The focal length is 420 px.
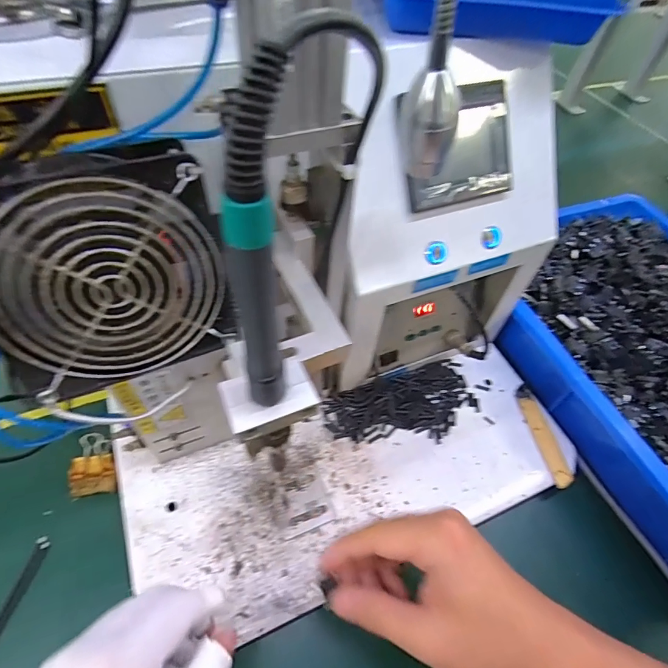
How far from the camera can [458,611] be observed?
0.24m

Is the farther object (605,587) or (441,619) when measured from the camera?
(605,587)

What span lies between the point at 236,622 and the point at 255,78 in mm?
339

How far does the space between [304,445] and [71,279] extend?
24.2 centimetres

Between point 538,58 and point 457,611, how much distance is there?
0.38 metres

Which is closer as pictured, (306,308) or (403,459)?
(306,308)

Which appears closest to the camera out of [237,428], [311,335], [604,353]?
[237,428]

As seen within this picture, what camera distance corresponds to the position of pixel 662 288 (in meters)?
0.46

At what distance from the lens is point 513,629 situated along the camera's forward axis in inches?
9.10

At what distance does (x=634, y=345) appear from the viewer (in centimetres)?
43.3

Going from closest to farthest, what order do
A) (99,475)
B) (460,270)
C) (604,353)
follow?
1. (460,270)
2. (99,475)
3. (604,353)

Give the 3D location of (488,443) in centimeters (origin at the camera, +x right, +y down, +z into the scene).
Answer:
(14.7, 10.5, 39.6)

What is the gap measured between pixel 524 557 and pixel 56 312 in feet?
1.35

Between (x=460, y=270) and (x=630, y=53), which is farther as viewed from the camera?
(x=630, y=53)

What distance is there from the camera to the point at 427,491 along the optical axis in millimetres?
364

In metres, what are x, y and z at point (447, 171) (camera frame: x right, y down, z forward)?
(0.080, -0.115, 0.294)

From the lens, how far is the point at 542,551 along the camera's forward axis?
1.221 feet

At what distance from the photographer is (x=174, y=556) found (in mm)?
322

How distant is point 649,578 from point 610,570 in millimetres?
27

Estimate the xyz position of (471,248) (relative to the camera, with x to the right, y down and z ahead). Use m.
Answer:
(0.107, -0.066, 0.324)

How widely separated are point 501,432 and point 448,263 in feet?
0.61

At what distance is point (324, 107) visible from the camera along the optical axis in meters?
0.19

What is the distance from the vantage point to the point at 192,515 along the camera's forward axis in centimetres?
34.1
